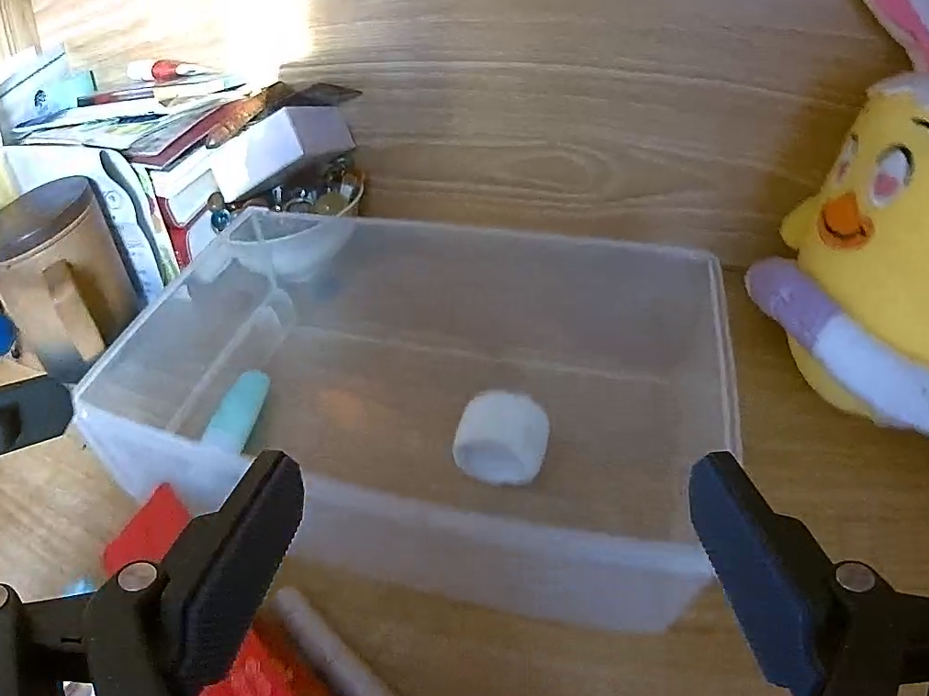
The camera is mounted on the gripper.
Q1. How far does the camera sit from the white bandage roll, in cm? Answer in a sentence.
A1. It's roughly 22.5 cm from the lens.

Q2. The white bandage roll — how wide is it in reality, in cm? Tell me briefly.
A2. Somewhere near 3.8 cm.

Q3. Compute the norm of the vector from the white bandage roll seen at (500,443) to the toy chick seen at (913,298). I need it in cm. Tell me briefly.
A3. Close to 18.5 cm.

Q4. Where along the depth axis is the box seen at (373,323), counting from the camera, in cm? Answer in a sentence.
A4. I'd say 32.9 cm.

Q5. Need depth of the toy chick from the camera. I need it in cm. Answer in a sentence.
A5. Its depth is about 18.9 cm.

